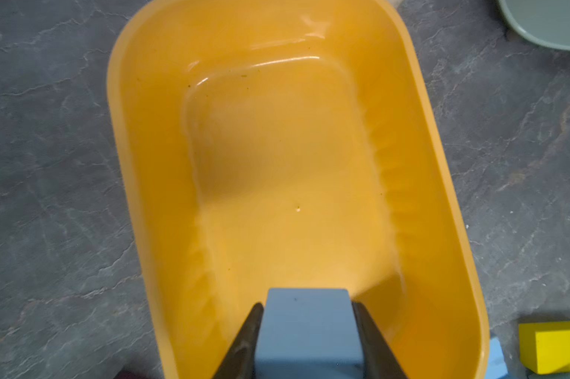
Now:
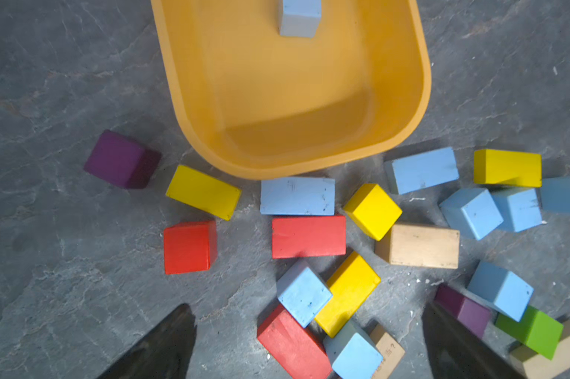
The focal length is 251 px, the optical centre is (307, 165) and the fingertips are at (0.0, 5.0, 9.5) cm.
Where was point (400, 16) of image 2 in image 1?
[443, 238]
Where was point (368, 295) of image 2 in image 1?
out of view
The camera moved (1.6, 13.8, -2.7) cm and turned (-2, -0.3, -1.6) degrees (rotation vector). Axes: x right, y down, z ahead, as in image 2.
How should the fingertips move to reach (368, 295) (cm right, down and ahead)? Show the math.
In image 1: out of view, so can't triangulate
Depth ≈ 20.5 cm
Right of the camera ≈ 4.9 cm
Down from the camera ≈ 9.9 cm
From the fingertips = (right, down, depth) - fingertips = (4.9, 9.9, 20.5) - (0.0, 5.0, 9.5) = (4.9, 4.9, 11.0) cm
Would the fingertips close on that exact spot? no
